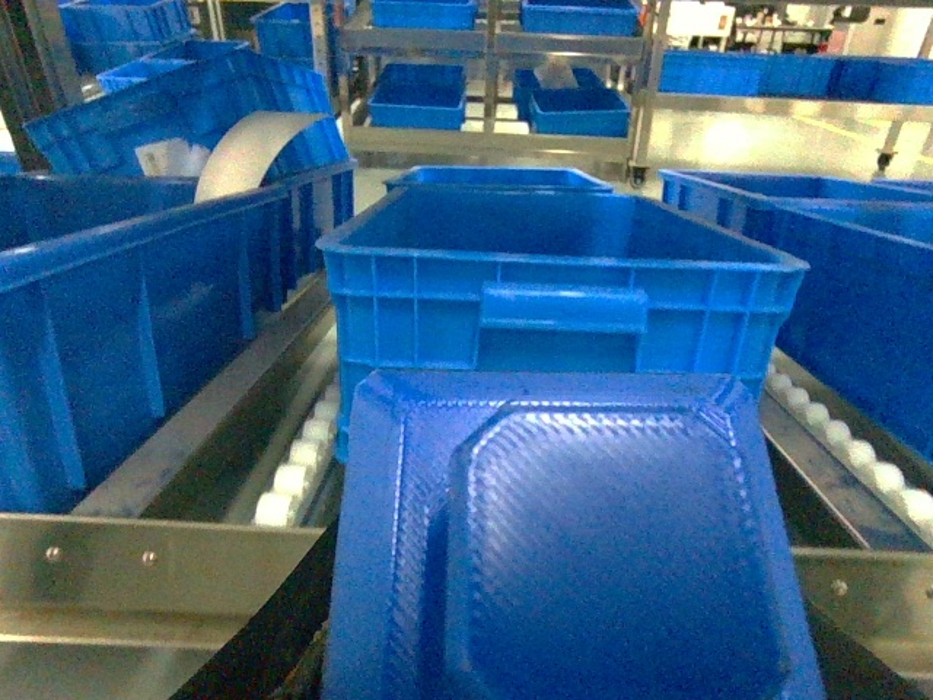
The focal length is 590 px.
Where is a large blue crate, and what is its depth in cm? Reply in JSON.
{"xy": [448, 277], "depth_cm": 36.5}
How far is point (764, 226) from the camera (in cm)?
74.7
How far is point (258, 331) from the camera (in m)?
0.66
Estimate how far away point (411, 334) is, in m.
0.38
